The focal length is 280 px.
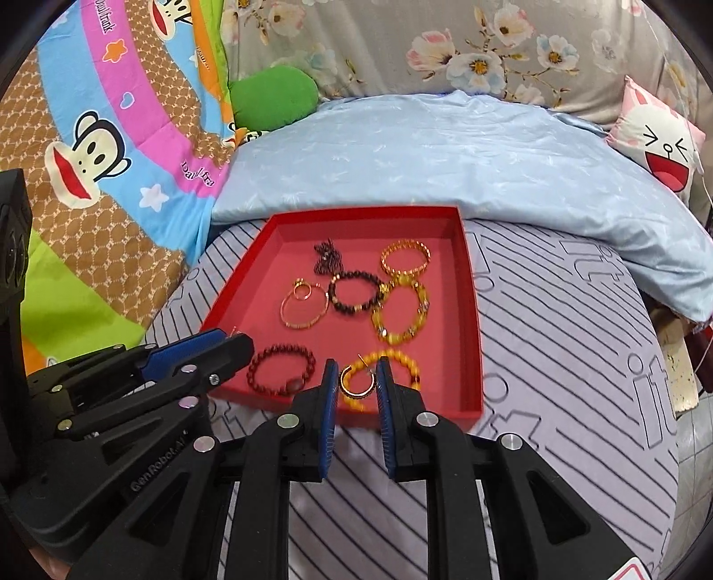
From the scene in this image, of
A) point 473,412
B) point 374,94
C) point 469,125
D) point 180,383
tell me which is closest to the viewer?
point 180,383

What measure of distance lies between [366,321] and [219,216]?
345 mm

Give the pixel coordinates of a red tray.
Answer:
(469, 312)

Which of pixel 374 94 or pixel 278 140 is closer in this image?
pixel 278 140

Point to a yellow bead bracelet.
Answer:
(392, 361)

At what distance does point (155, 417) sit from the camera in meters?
0.063

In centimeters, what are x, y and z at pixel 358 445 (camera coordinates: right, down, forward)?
(0.0, 11.0, 18.9)

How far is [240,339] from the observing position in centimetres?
13.1

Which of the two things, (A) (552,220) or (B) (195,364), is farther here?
(A) (552,220)

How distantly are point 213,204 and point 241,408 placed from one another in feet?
1.257

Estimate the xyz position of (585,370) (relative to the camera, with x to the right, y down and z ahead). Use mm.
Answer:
(208, 64, 182)

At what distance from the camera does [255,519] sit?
0.137 ft

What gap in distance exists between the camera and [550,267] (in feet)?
0.879

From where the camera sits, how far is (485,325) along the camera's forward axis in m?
0.238

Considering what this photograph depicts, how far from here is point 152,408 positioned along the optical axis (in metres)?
0.069

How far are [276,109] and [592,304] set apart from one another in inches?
39.34

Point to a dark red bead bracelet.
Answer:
(280, 367)

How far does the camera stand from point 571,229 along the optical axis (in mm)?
292

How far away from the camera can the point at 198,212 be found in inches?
16.92

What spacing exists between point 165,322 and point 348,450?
29.6cm
